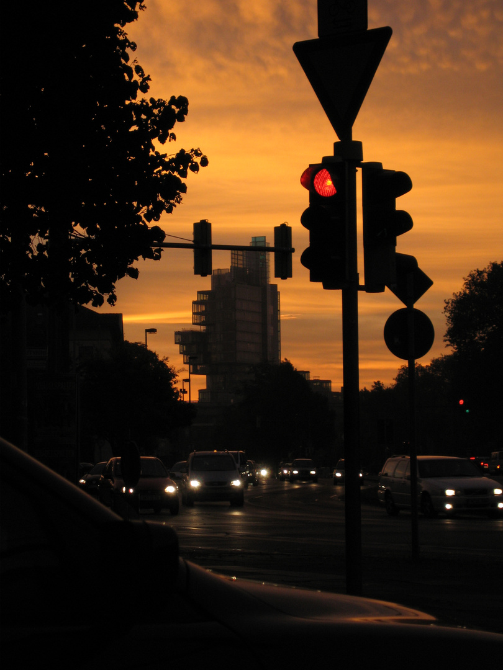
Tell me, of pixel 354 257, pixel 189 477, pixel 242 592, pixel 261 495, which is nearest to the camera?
pixel 242 592

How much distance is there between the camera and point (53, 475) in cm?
209

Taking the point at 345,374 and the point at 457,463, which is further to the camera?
the point at 457,463

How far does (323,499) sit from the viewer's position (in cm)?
3597

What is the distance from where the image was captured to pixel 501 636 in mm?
2381

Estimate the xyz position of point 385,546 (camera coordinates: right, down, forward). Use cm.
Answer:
(208, 326, 1497)

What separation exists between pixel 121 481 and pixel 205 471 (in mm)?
8034

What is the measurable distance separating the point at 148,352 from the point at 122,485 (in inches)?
1579

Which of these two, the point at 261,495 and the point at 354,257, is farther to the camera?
the point at 261,495

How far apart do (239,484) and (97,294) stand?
20.2 metres

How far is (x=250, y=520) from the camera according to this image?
899 inches

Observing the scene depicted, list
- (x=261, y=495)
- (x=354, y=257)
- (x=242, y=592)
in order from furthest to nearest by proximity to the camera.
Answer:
(x=261, y=495) > (x=354, y=257) > (x=242, y=592)

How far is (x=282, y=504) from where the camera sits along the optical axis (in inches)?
1246

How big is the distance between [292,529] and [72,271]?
994 centimetres

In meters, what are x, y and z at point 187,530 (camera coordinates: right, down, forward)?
(-1.28, 3.92, 19.45)

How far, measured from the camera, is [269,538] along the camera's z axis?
1692cm

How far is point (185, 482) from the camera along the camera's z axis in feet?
106

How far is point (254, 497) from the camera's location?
38750mm

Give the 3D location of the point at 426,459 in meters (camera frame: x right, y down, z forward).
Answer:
(4.30, 3.07, 23.88)

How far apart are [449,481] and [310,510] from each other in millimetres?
5822

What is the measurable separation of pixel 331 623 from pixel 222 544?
1338cm

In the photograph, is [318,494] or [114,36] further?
[318,494]

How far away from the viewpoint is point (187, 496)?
31844 mm
